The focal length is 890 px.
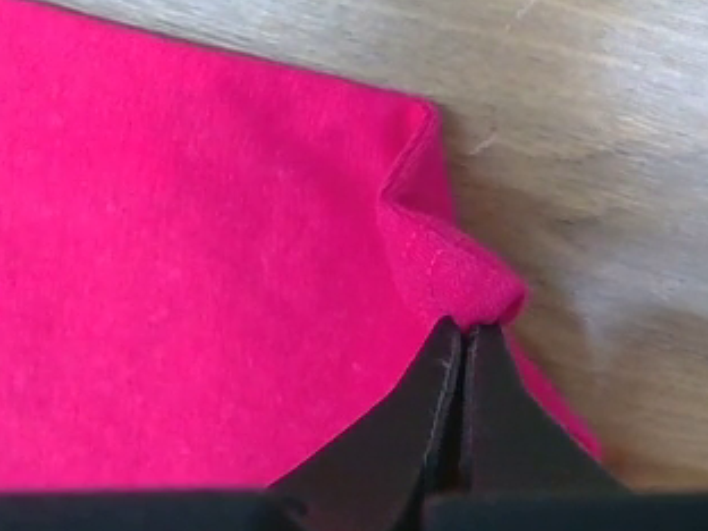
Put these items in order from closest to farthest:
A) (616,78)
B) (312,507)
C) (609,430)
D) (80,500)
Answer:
1. (80,500)
2. (312,507)
3. (616,78)
4. (609,430)

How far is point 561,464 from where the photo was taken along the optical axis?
8.5 cm

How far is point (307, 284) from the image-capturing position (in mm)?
197

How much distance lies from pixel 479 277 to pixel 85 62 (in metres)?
0.094

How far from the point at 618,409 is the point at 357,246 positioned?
0.067 m

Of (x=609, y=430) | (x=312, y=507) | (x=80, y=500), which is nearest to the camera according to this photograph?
(x=80, y=500)

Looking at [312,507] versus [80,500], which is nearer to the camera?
[80,500]

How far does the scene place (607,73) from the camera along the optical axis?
0.169m

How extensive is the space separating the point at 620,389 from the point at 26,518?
16.8 centimetres

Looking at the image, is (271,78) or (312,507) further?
(271,78)

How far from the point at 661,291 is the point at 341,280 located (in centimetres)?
6.8

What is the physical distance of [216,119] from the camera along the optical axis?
0.188 m

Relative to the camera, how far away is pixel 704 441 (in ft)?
0.619

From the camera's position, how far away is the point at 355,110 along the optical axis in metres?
0.181

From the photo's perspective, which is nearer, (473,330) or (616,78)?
(473,330)

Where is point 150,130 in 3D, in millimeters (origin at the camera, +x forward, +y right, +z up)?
(192, -41, 28)

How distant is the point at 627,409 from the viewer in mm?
190

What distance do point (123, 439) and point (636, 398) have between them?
118 millimetres

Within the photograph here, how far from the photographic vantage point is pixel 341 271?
195 mm

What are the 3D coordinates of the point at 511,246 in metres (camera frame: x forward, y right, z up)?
(0.184, 0.033, 0.004)

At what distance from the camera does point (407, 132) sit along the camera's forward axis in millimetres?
179

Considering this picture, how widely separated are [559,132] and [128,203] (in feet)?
0.302

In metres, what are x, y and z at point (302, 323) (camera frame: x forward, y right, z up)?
(0.200, -0.010, -0.012)
